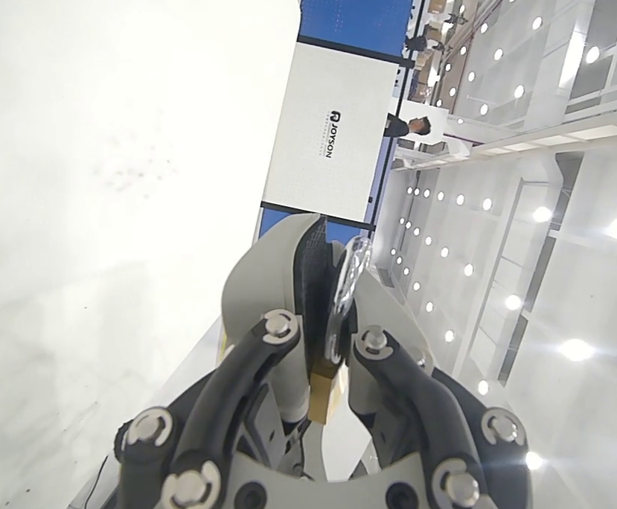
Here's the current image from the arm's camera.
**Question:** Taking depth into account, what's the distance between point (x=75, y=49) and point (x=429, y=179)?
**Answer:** 1193.5 cm

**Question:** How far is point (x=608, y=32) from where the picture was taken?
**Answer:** 623.1 cm

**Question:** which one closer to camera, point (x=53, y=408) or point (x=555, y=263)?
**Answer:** point (x=53, y=408)

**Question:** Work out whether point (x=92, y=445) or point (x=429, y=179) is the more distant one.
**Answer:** point (x=429, y=179)

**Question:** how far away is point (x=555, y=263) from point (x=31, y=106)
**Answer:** 987.9 cm

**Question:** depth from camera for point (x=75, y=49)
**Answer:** 19.1 cm

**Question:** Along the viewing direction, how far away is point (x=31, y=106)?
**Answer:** 17.6 cm

